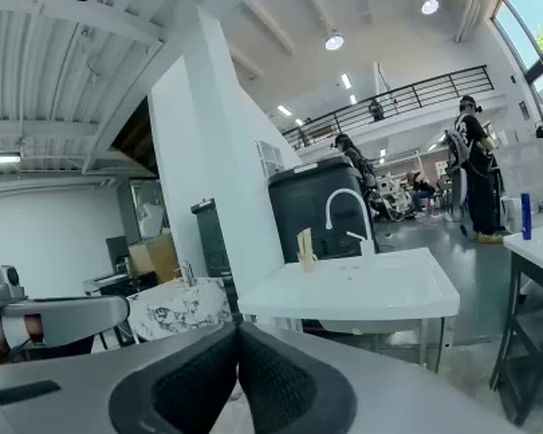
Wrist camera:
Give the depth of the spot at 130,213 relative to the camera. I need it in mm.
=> The depth is 2201 mm.
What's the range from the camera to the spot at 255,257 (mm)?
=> Its depth is about 1001 mm.
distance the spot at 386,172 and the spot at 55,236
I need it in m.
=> Close to 7.658 m.
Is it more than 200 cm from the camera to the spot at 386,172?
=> yes
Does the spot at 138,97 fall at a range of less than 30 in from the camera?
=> no
